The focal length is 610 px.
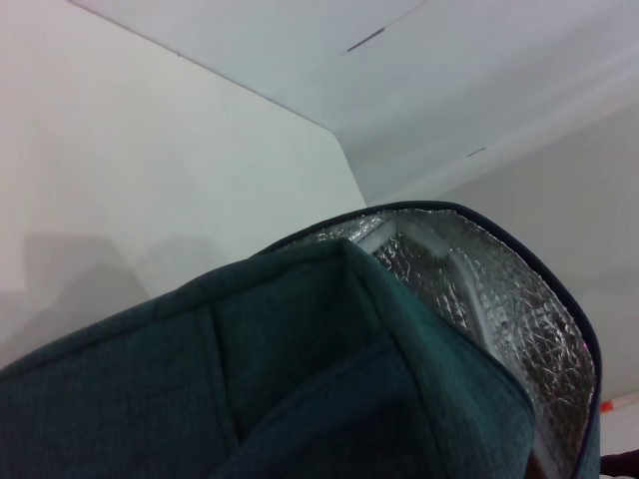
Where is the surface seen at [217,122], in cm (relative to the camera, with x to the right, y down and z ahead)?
(-8.5, -10.7, 53.9)

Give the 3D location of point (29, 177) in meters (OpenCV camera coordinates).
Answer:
(-0.143, -0.033, 0.309)

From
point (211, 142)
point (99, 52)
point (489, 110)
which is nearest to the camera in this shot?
point (99, 52)

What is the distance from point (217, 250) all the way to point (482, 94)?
61.6cm

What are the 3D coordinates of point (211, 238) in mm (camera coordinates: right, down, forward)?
(-74, -3, 442)

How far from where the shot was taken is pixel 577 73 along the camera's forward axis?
0.980 meters

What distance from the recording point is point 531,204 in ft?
4.556

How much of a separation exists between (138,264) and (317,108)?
1.477 ft

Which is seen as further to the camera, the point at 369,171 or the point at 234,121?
the point at 369,171

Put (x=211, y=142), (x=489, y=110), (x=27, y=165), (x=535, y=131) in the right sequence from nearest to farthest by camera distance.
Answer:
(x=27, y=165) → (x=211, y=142) → (x=489, y=110) → (x=535, y=131)

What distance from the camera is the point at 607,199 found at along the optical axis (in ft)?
4.385

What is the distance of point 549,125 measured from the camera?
1228 mm

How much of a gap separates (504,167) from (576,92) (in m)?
0.334

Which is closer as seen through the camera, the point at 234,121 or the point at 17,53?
the point at 17,53

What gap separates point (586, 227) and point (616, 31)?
59.9cm

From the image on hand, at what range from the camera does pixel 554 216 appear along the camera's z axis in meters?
1.376

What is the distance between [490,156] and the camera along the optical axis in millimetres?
1299

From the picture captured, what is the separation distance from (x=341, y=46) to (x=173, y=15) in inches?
7.96

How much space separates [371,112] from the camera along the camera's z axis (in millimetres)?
828

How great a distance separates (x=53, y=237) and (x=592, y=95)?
1083 millimetres

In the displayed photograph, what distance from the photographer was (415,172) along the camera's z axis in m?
1.227

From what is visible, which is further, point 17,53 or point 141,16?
point 141,16

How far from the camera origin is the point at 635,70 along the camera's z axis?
1.062 meters
